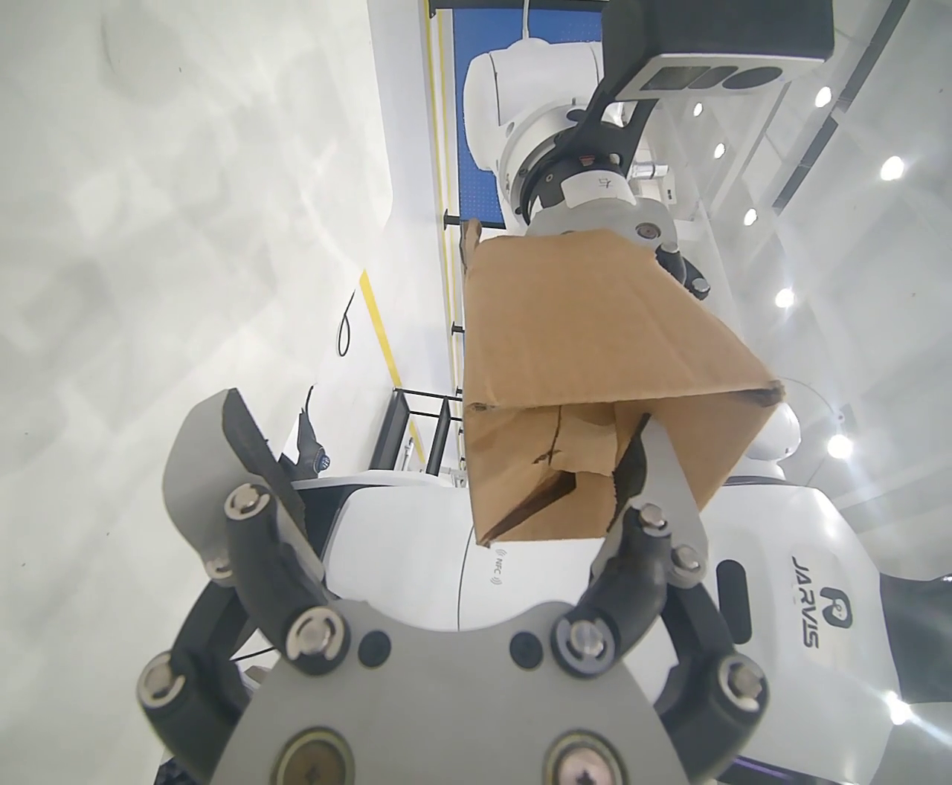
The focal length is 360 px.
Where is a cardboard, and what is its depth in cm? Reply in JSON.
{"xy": [583, 339], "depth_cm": 10.6}
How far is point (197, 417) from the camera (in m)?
0.089
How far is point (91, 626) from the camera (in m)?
0.180
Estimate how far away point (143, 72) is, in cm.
16.1
